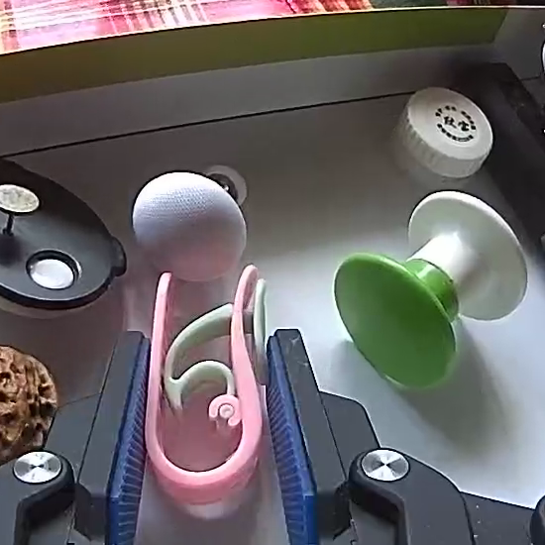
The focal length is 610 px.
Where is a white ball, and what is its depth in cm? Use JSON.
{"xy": [189, 215], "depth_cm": 12.7}
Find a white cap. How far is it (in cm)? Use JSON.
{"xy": [445, 136], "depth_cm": 15.3}
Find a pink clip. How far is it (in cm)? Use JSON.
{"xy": [207, 393], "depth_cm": 11.0}
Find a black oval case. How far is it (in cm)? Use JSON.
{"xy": [19, 250], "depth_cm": 12.1}
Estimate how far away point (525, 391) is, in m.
0.13
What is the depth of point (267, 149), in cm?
16.6
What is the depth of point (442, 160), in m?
0.15
